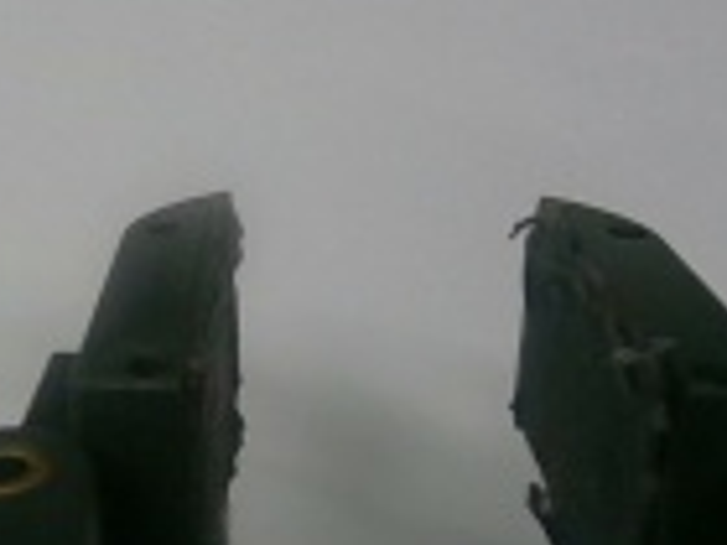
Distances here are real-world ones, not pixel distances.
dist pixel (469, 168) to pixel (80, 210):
6.9 centimeters.
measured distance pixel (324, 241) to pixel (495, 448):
4.6 centimeters.
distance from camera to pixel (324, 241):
19.3 centimeters.
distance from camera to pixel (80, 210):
19.5 centimeters.
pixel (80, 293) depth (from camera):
18.5 centimeters.
